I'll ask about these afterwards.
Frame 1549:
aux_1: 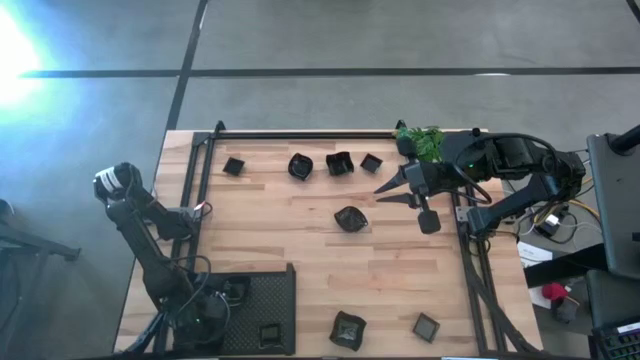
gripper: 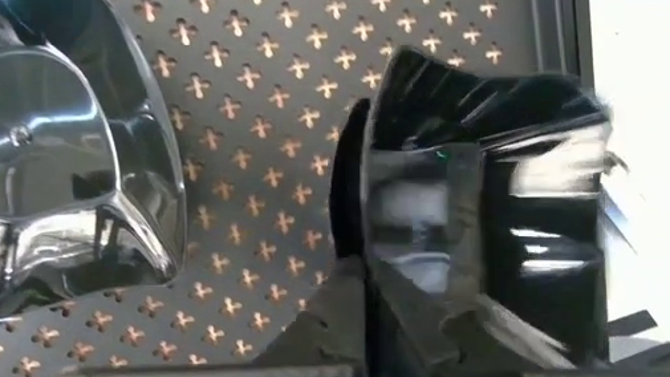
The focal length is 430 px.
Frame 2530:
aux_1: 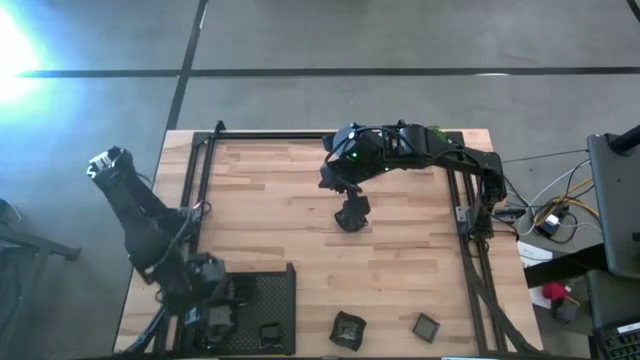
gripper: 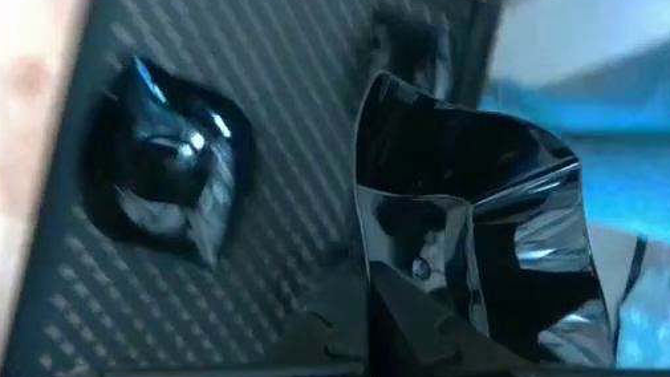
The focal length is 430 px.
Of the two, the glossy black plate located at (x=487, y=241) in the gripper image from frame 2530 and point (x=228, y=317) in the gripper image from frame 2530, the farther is point (x=228, y=317) in the gripper image from frame 2530.
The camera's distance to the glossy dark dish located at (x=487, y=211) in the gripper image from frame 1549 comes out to 13.7 cm.
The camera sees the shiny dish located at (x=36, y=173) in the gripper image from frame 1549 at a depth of 9.4 cm.
